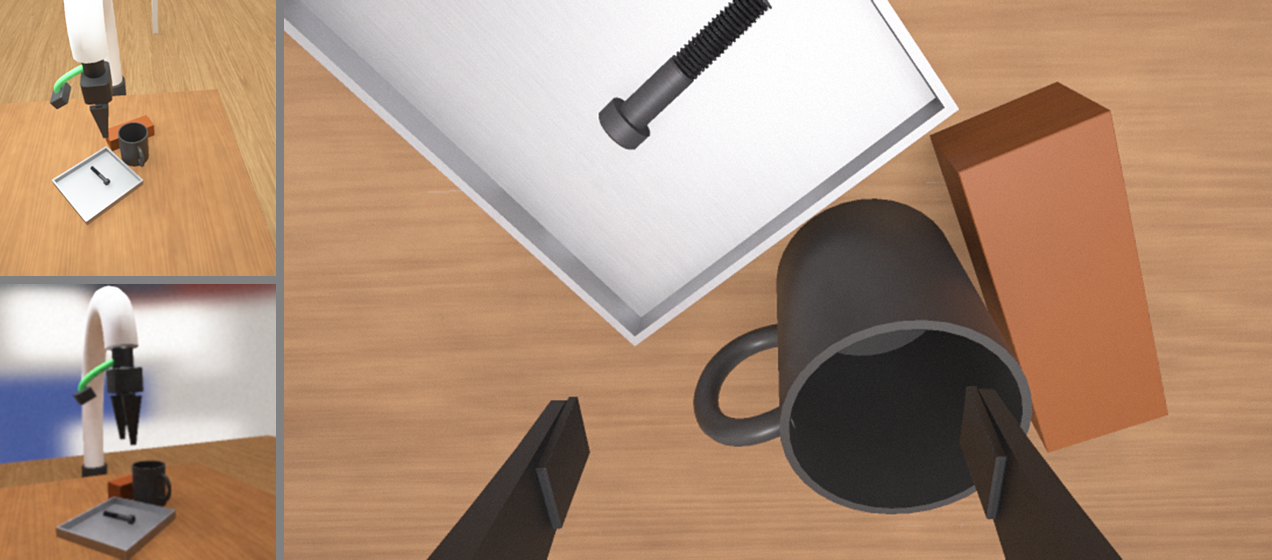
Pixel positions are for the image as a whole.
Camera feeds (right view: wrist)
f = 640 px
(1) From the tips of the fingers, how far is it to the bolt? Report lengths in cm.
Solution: 15.0 cm
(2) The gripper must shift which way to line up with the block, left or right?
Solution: right
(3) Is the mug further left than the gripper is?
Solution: no
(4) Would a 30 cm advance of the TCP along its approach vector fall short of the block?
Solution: no
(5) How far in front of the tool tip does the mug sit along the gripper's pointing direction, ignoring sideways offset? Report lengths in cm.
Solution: 13.7 cm
